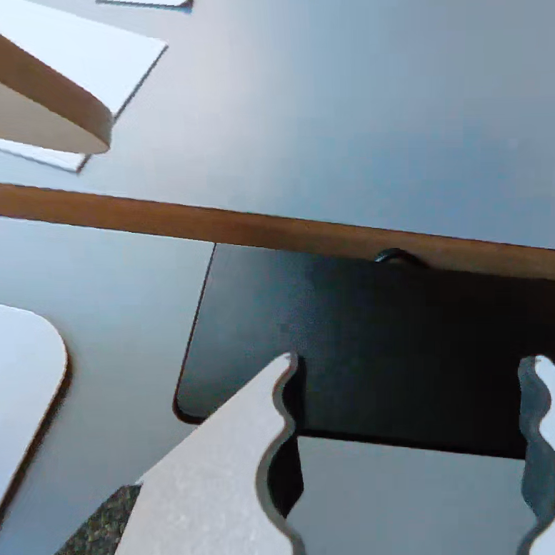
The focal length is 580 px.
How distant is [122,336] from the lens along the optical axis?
28.1 cm

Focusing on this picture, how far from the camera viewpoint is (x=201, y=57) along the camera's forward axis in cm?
37.9

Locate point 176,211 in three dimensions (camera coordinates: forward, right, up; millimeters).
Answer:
(322, -45, 27)

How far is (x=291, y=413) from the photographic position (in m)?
0.110

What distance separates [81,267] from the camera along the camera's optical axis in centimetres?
30.6

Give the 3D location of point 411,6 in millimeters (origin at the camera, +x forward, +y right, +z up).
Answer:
(391, 87, 158)

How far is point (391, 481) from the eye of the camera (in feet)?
0.735

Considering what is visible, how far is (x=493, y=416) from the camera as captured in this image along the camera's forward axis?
23.3cm

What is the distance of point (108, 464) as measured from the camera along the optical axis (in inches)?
9.70

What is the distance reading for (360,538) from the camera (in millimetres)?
213

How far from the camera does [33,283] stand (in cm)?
30.3
